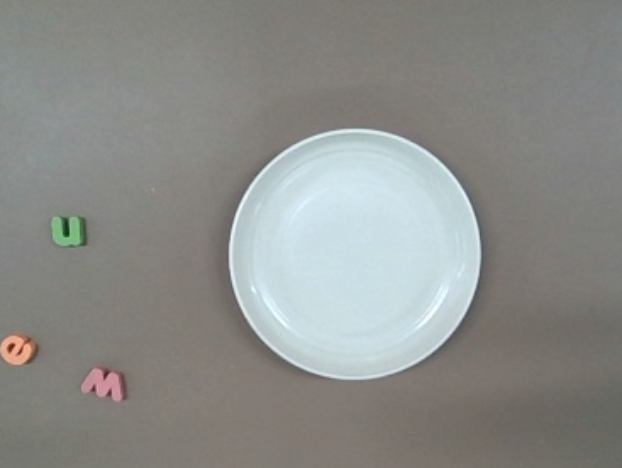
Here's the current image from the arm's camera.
Does the beige plate seen at 355,255 lie beyond 100 cm of the camera? (Y/N) Answer: N
how far apart the spot at pixel 565,275 and the beige plate seen at 355,255
Use a full sentence. Answer: Between the spot at pixel 565,275 and the beige plate seen at 355,255, the distance is 17.5 cm.
I need the actual distance from the spot at pixel 477,387 to the spot at pixel 346,241, not the on-screen one. Use a full sentence. Answer: The spot at pixel 477,387 and the spot at pixel 346,241 are 16.7 cm apart.
